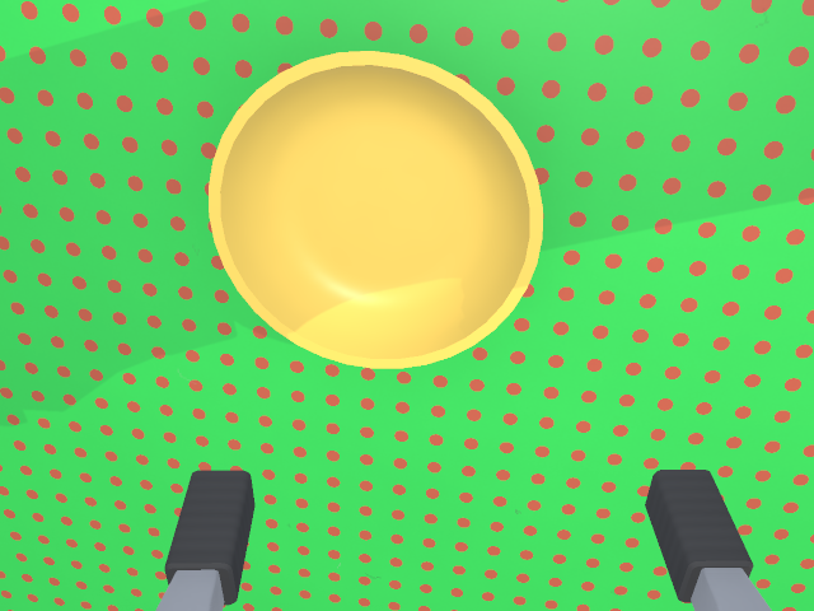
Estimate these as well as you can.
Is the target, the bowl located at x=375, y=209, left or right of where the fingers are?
Hmm, left.
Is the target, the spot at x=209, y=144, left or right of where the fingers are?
Hmm, left.
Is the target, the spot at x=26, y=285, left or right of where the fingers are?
Hmm, left.
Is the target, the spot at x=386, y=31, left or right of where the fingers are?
Hmm, left.
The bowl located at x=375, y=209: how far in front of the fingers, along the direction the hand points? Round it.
Estimated 9 centimetres.
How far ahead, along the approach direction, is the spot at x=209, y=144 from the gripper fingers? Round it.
Looks like 10 centimetres.
